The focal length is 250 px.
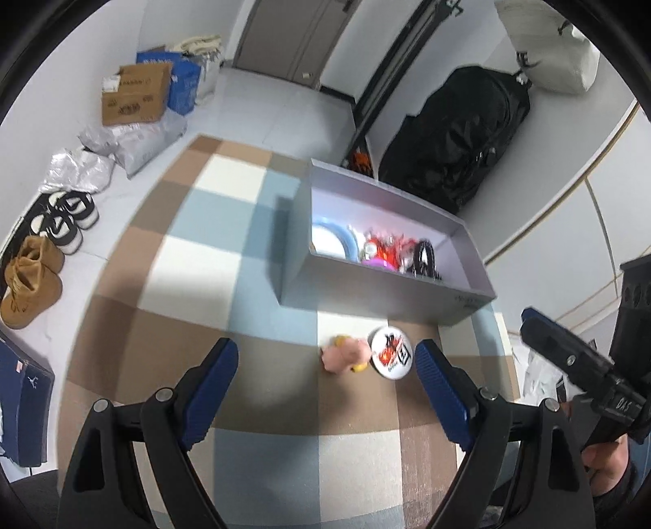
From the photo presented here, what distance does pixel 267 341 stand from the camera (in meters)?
0.16

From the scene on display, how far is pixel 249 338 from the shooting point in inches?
6.05

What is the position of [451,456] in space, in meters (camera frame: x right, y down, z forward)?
(0.108, 0.153, 0.154)

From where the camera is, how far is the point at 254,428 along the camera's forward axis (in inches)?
4.87

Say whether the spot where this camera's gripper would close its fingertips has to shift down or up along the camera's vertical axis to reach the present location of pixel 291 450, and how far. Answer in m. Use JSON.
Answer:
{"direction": "down", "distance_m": 0.069}

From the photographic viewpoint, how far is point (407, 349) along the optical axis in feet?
0.64

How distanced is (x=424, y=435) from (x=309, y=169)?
0.23 meters

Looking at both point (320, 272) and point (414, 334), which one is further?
point (414, 334)

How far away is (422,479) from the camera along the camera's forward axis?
0.14 m

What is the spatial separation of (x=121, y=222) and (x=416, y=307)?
0.80 m

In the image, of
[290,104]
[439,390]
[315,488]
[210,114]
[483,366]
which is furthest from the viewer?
[290,104]

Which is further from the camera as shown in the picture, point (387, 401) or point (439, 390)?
point (387, 401)

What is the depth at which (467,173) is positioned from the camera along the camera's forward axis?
16.64 inches

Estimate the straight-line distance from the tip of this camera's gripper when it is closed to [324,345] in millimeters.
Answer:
45

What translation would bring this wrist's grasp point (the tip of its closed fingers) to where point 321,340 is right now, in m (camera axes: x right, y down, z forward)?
(-0.002, 0.010, 0.044)

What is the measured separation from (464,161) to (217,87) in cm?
170.7

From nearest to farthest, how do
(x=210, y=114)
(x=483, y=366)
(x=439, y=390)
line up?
(x=439, y=390), (x=483, y=366), (x=210, y=114)

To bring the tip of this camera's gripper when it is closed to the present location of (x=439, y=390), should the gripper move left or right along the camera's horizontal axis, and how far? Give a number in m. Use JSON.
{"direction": "right", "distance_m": 0.042}

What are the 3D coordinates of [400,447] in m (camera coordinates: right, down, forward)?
(0.055, 0.124, 0.148)

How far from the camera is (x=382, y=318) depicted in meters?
0.20

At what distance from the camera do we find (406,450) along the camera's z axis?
0.482ft

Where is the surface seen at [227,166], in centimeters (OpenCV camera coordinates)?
(-10.3, -11.8, 23.3)

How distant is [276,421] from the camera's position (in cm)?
13.1

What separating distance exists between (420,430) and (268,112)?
159.9 centimetres

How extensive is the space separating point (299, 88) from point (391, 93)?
1.41 m

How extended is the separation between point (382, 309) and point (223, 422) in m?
0.14
